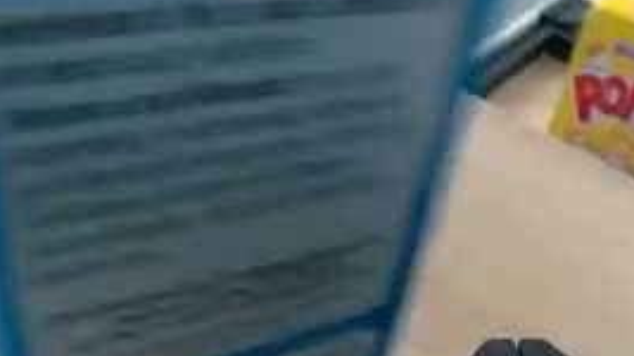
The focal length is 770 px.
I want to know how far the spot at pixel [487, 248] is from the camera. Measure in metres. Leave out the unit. 0.206
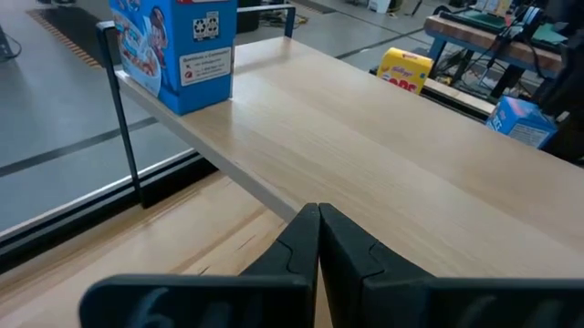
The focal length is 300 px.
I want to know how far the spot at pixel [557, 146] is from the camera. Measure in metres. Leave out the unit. 0.497
